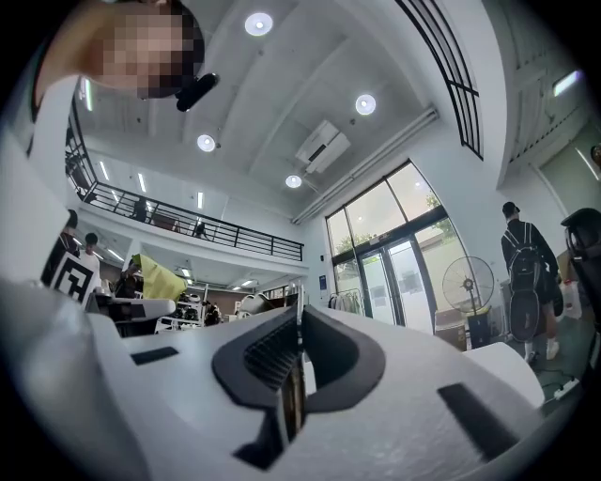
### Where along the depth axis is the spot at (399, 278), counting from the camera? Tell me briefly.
The estimated depth of the spot at (399, 278) from the camera is 298.5 centimetres.

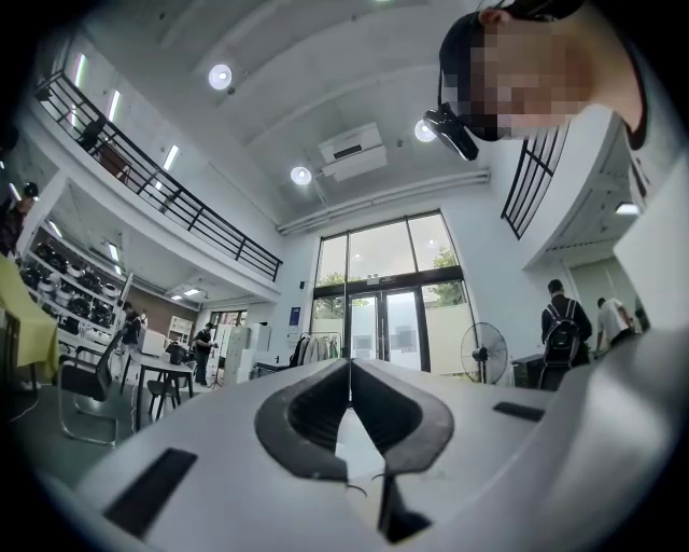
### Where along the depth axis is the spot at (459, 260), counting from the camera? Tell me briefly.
The estimated depth of the spot at (459, 260) from the camera is 307.1 centimetres.

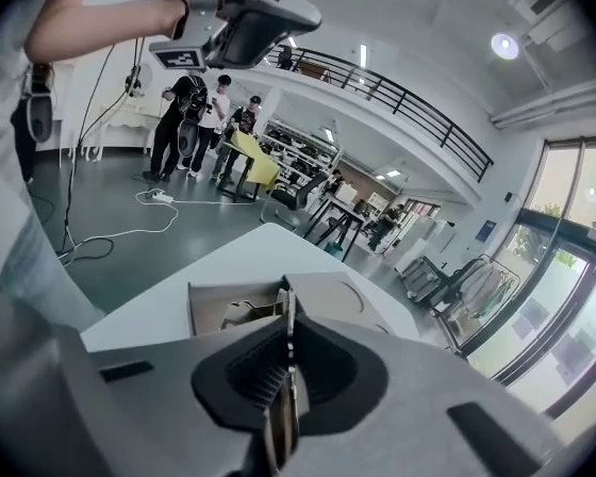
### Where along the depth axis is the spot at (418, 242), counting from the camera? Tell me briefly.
The estimated depth of the spot at (418, 242) from the camera is 362.1 centimetres.

